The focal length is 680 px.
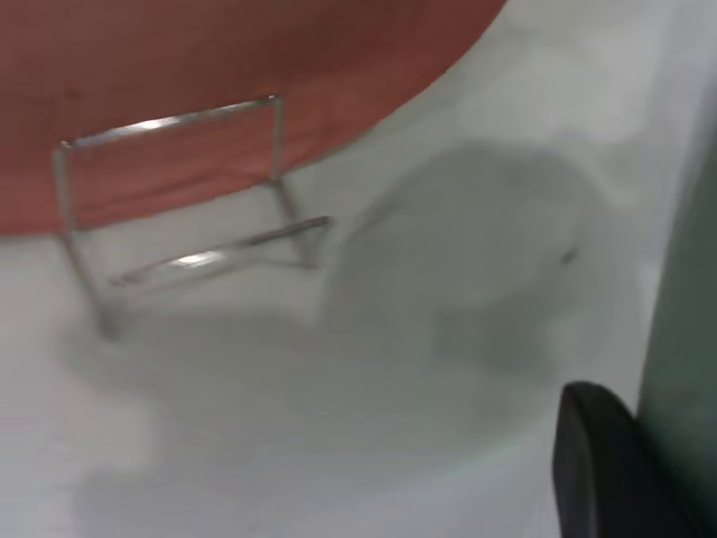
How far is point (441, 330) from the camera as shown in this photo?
0.253 m

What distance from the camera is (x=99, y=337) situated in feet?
0.743

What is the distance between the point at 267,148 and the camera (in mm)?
230

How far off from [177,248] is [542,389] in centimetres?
14.3

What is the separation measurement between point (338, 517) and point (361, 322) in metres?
0.067

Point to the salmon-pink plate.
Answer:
(224, 77)

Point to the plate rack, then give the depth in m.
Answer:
(180, 212), 0.235 m

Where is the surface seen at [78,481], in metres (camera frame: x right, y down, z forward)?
(-0.091, 0.065, 0.220)

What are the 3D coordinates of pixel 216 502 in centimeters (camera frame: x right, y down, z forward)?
(-4.9, 7.5, 22.9)

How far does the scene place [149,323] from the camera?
0.230 metres

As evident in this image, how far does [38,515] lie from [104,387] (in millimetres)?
43

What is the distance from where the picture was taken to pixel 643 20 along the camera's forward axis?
0.287 meters

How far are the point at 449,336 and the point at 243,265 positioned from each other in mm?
79

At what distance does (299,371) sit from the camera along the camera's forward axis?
239 millimetres

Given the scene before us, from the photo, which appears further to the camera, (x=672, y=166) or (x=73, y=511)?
(x=672, y=166)

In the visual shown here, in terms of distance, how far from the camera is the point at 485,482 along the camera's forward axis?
250 mm

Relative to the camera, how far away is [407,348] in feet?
0.817
